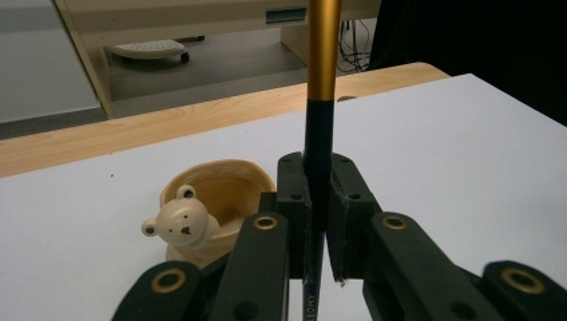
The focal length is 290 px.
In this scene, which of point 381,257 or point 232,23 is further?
point 232,23

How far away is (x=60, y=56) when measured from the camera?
3.526 ft

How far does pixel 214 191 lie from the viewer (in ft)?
0.752

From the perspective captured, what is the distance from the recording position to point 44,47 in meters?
1.035

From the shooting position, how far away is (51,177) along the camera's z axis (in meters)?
0.294

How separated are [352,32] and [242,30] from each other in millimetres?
946

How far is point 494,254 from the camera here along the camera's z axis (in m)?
0.262

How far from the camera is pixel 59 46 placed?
1.052 meters

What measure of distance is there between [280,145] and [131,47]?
5.222 feet

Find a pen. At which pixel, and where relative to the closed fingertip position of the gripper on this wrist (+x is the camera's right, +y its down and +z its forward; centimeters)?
(320, 141), offset (0.2, -1.3, -2.5)

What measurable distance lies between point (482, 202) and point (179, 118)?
0.386 metres

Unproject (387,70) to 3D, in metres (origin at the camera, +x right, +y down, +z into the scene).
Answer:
(0.199, -0.174, 0.556)

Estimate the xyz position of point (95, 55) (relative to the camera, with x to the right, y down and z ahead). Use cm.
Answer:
(-85.8, -47.9, 131.2)

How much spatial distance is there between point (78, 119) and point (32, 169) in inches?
43.90

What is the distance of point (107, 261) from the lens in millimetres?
237

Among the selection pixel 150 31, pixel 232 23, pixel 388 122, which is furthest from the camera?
pixel 232 23

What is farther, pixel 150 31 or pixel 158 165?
pixel 150 31

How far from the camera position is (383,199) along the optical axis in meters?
0.301
